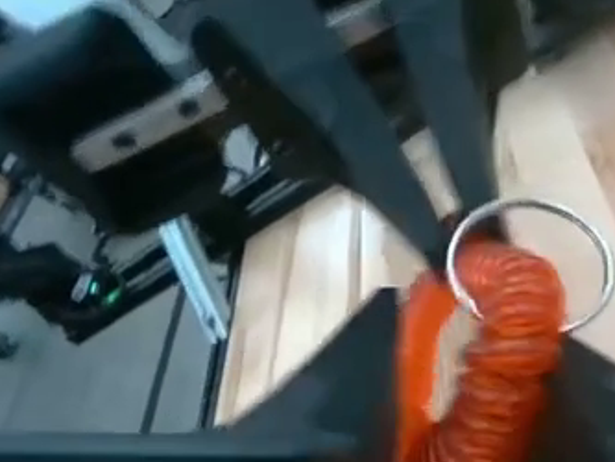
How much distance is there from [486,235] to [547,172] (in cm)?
28.9

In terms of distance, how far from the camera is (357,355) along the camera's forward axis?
7.8 cm

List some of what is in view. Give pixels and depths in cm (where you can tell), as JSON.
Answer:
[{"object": "metal ring", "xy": [529, 259]}, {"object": "coil", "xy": [492, 352], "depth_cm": 8.7}]

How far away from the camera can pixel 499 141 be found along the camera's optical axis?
41.1 centimetres

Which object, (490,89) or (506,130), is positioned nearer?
(490,89)

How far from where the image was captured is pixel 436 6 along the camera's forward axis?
120 mm

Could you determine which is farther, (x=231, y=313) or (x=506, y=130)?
(x=231, y=313)

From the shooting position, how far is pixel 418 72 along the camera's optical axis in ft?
0.38

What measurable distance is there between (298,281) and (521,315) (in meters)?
0.41

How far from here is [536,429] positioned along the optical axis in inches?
2.99

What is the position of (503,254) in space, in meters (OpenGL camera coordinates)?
(0.032, -0.004, -0.094)

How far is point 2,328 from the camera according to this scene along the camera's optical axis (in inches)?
159.39

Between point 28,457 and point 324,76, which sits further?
point 324,76

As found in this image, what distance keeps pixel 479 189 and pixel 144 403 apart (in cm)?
234.0

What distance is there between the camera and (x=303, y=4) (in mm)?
129

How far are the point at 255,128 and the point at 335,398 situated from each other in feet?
0.32

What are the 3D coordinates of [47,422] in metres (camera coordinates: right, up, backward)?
(-1.118, -0.829, -2.789)

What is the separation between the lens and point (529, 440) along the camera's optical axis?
0.08 m
